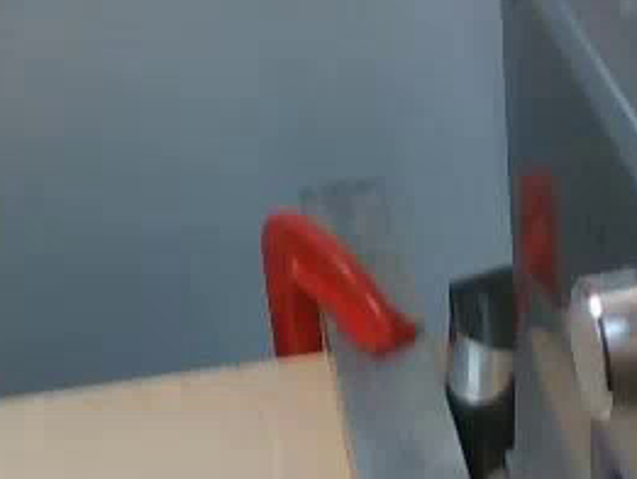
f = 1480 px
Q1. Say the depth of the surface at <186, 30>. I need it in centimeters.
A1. About 94.7 cm.

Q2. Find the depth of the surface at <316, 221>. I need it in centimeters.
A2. About 81.7 cm.

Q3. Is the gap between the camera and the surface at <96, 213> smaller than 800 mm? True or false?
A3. False.

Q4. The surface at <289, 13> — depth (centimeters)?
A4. About 94.6 cm.

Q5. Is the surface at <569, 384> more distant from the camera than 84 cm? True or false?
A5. False.

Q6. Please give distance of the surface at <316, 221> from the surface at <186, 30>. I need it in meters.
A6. About 0.195 m.

